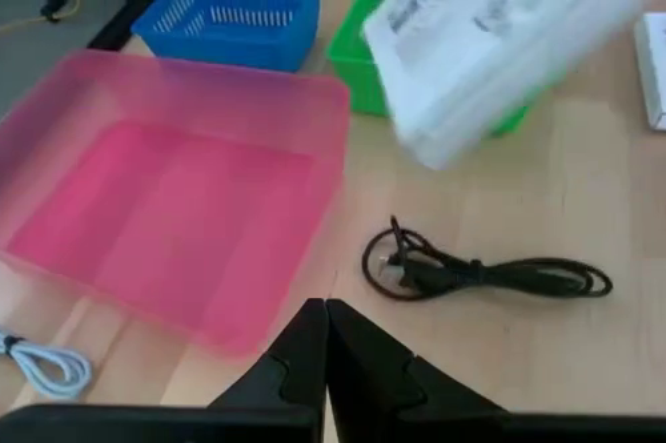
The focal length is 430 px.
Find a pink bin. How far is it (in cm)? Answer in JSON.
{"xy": [148, 184], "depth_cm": 35.7}
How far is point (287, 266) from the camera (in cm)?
28.9
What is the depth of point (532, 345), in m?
0.234
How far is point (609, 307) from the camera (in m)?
0.237
